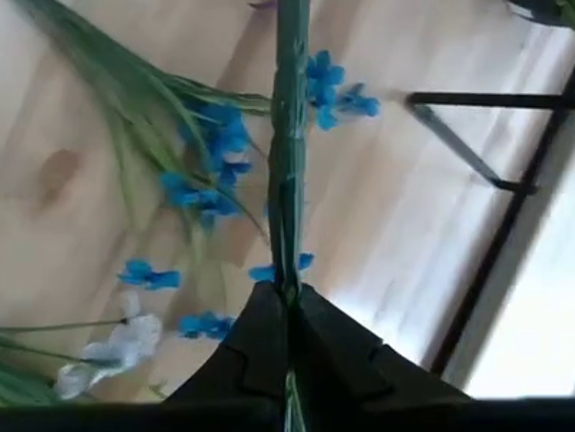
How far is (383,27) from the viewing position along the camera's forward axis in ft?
1.253

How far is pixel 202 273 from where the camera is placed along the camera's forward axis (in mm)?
333

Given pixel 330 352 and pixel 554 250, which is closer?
pixel 330 352

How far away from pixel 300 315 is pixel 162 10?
24.1 cm

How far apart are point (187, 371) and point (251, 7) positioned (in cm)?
26.2

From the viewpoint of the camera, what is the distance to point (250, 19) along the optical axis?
306 millimetres

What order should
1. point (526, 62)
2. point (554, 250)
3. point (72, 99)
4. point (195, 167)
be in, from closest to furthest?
point (72, 99)
point (195, 167)
point (554, 250)
point (526, 62)

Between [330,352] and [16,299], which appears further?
[16,299]

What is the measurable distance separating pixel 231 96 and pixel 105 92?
77mm

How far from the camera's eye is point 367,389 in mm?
62

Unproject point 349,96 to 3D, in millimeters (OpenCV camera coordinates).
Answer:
(48, -94, 373)

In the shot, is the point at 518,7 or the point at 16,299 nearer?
the point at 16,299

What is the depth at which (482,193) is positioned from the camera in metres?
0.537

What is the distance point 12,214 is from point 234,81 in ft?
0.528

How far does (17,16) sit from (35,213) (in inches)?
4.07

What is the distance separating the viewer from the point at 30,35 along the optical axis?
23.0cm

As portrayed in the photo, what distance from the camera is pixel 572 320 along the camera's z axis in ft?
1.265

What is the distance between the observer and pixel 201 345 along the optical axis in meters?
0.348

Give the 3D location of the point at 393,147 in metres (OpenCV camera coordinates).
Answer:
(0.094, -0.061, 0.426)

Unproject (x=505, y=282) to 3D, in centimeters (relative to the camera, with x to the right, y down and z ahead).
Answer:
(13.9, 4.2, 30.9)

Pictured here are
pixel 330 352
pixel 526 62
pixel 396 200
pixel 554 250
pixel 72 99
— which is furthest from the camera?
pixel 526 62

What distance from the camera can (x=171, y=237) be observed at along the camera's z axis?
0.310 m

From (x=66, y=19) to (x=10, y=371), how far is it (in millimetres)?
204
